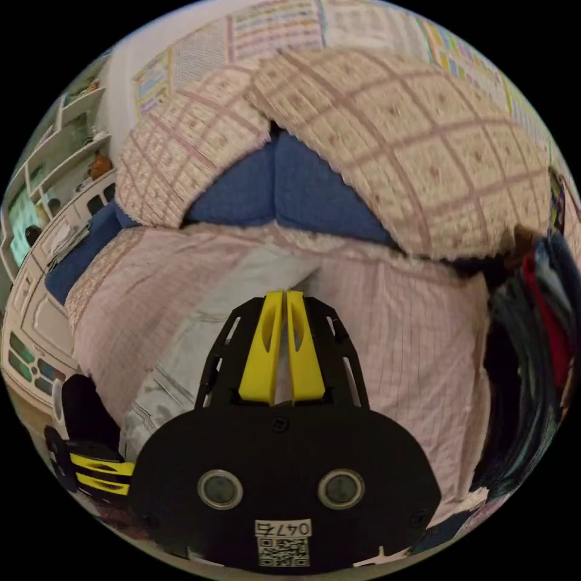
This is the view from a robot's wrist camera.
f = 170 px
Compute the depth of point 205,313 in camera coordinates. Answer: Around 0.294 m.
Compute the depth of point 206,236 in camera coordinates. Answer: Around 0.458 m.
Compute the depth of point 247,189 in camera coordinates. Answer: Around 0.416 m.
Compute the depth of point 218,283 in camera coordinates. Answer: Around 0.357 m.
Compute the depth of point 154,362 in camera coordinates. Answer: Around 0.247 m.
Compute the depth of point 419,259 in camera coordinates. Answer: Around 0.368 m.
